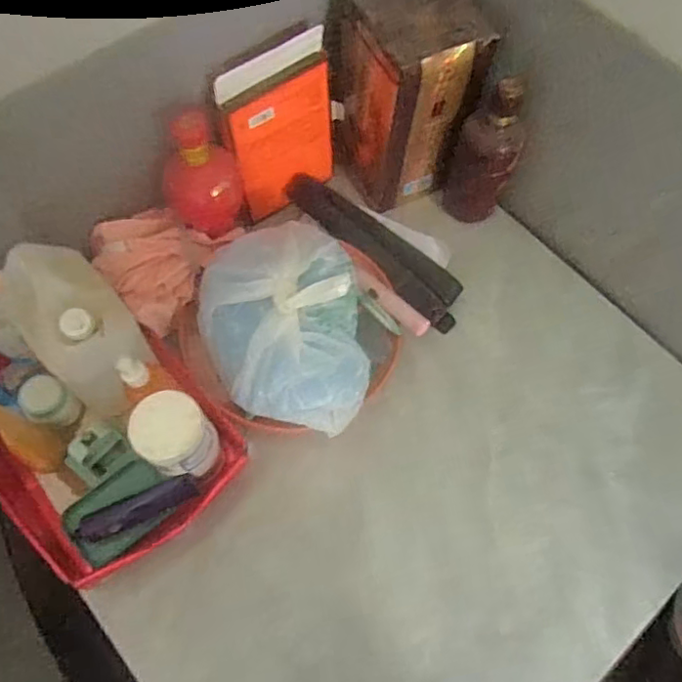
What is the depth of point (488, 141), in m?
0.801
